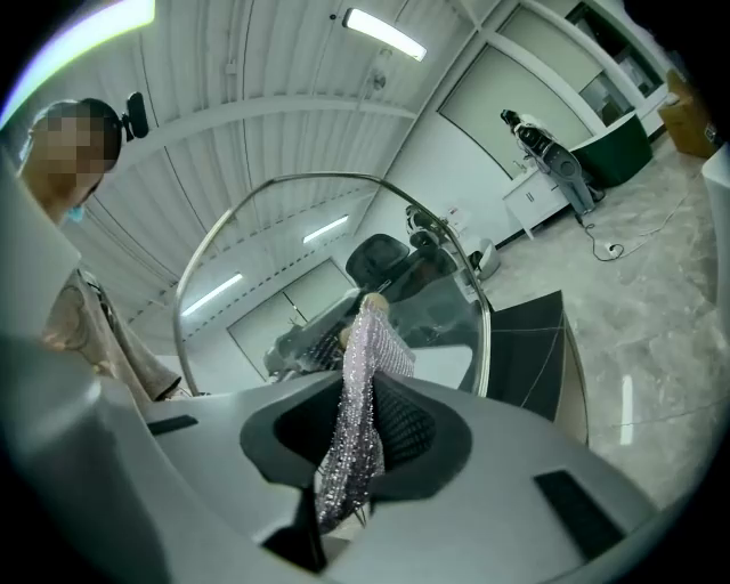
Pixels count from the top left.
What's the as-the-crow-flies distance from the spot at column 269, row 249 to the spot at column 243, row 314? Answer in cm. 193.4
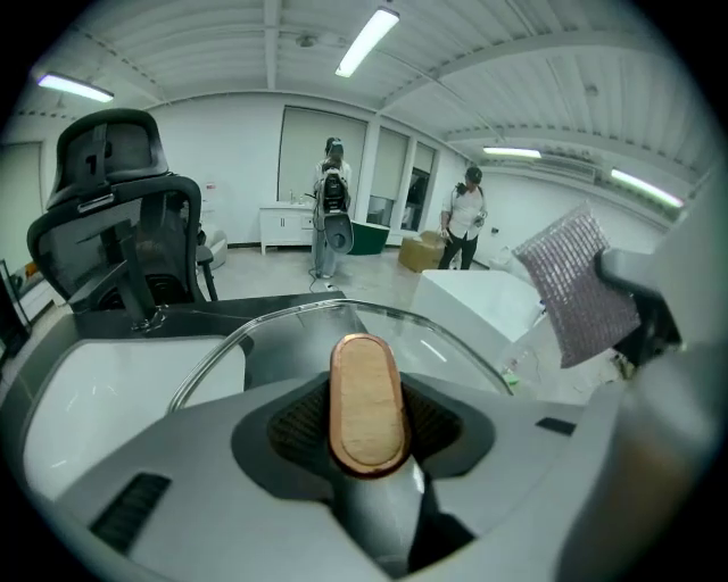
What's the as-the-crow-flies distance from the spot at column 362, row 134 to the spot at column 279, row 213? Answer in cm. 227.9
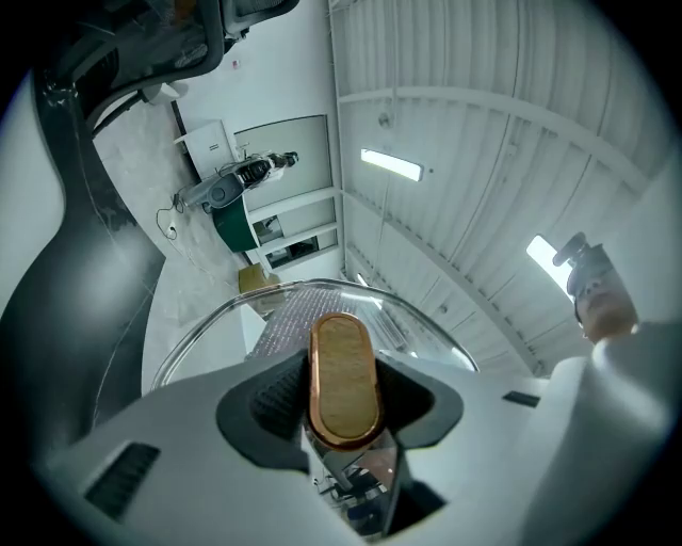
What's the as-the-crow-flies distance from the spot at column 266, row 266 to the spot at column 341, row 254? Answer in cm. 230.5
